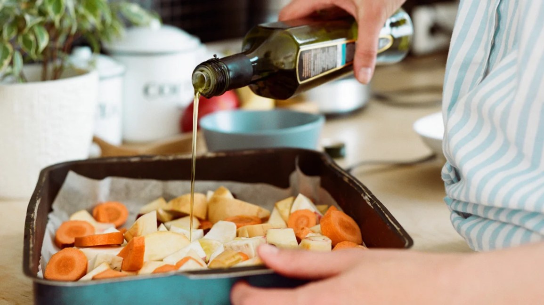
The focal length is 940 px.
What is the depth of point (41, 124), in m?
1.115
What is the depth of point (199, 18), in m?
1.617
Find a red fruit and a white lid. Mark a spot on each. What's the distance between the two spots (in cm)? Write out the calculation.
Red fruit: pixel (209, 108), depth ~ 134.6 cm
White lid: pixel (154, 40), depth ~ 132.1 cm
Offset in the image plane ~ 12.1 cm
Depth offset = 134.6 - 132.1 = 2.5 cm
Total distance = sqrt(offset in the image plane**2 + depth offset**2) = sqrt(12.1**2 + 2.5**2) = 12.4 cm
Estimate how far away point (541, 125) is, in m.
0.809
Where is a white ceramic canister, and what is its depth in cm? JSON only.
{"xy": [155, 79], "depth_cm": 133.3}
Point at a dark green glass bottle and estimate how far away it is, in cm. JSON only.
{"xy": [298, 55], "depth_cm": 99.1}
